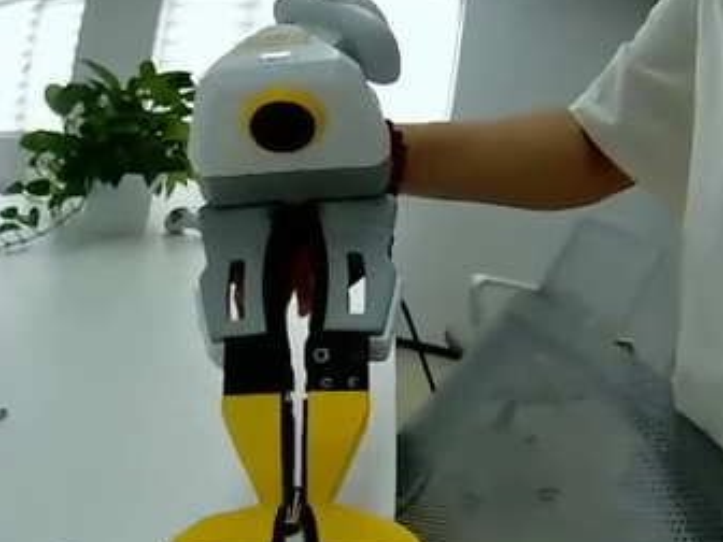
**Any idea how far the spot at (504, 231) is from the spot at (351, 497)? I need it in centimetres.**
About 232.5 cm.

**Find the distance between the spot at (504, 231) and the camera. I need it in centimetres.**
That's 243.3 cm.

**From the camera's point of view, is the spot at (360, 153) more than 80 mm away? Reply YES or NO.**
YES

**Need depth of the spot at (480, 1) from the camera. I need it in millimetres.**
2122 mm from the camera.

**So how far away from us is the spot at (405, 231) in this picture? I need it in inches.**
About 97.5 in.

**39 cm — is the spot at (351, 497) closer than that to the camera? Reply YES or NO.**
YES

